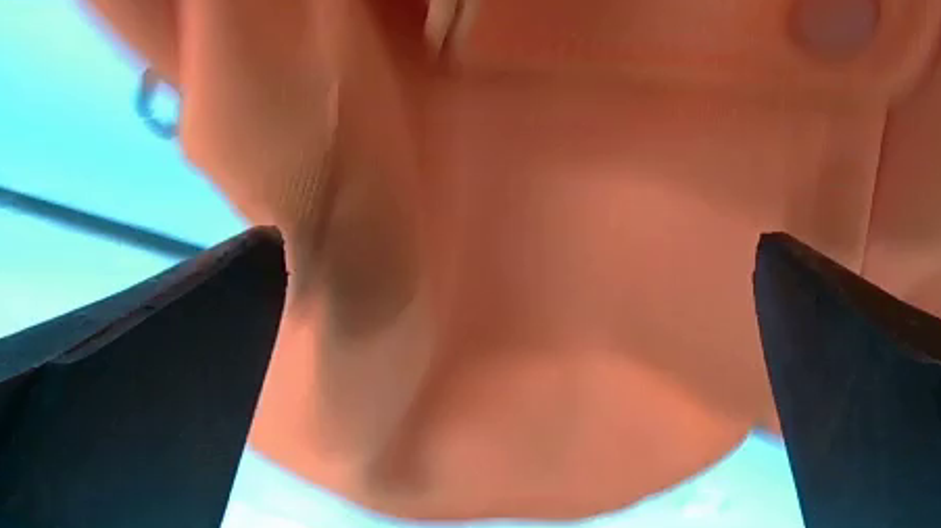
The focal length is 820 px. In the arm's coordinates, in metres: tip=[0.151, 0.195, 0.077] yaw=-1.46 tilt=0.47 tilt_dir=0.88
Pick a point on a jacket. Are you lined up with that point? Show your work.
Jacket: pixel (593, 174)
Going straight down, the gripper lands at: (600, 119)
Error right in the image ~ -0.001 m
Error up in the image ~ -0.015 m
Image right, in the arm's axes = (cos(yaw), sin(yaw)) = (cos(-1.46), sin(-1.46)) = (0.111, -0.994)
Image up, in the arm's axes = (-sin(yaw), cos(yaw)) = (0.994, 0.111)
Move = error right * image right + error up * image up = -0.001 * (0.111, -0.994) + (-0.015) * (0.994, 0.111) = (-0.015, -0.001) m
Goal = tip + move = (0.151, 0.195) + (-0.015, -0.001) = (0.136, 0.194) m
Distance to move = sqrt((-0.015)**2 + (-0.001)**2) = 0.015 m
Lined up (within 0.02 m)? 0.015 < 0.02, so yes
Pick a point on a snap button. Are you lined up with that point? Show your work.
Snap button: pixel (837, 19)
Going straight down, the gripper lands at: (600, 119)
Error right in the image ~ 0.047 m
Error up in the image ~ 0.028 m
Image right, in the arm's axes = (cos(yaw), sin(yaw)) = (cos(-1.46), sin(-1.46)) = (0.111, -0.994)
Image up, in the arm's axes = (-sin(yaw), cos(yaw)) = (0.994, 0.111)
Move = error right * image right + error up * image up = 0.047 * (0.111, -0.994) + 0.028 * (0.994, 0.111) = (0.033, -0.044) m
Goal = tip + move = (0.151, 0.195) + (0.033, -0.044) = (0.184, 0.151) m
Distance to move = sqrt(0.033**2 + (-0.044)**2) = 0.055 m
Lined up (within 0.02 m)? 0.055 >= 0.02, so no
